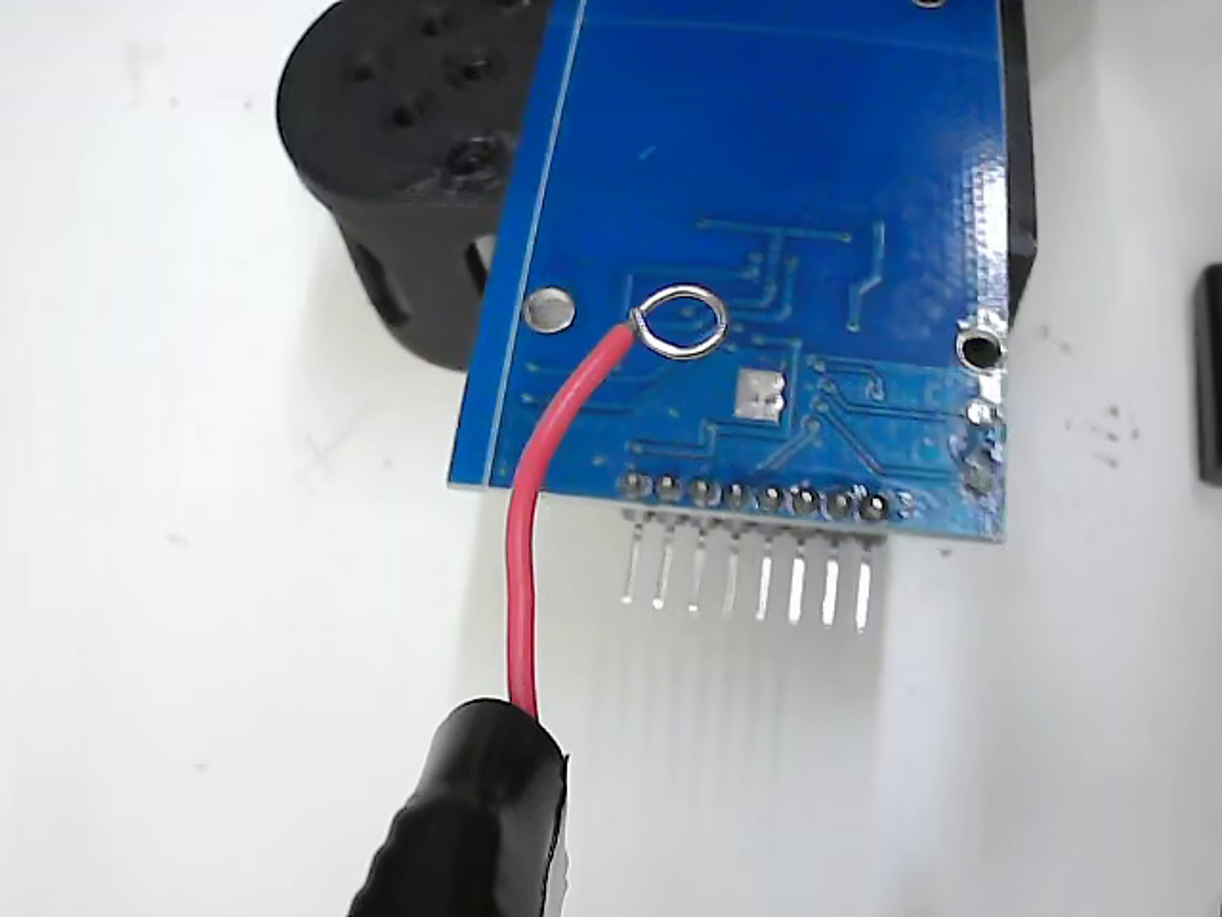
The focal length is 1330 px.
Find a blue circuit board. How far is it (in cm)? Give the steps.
Position in the image: (791, 157)
Opposite edges: (495, 257), (1006, 270)
Size in pixels = √((1006 − 495)² + (270 − 257)²) = 511 px
True size ≈ 8.9 cm
Depth = focal length × true size / size in pixels = 1330 × 8.9 / 511 = 23.2 cm
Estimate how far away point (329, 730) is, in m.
0.275
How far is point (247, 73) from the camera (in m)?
0.349
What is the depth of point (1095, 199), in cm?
30.2
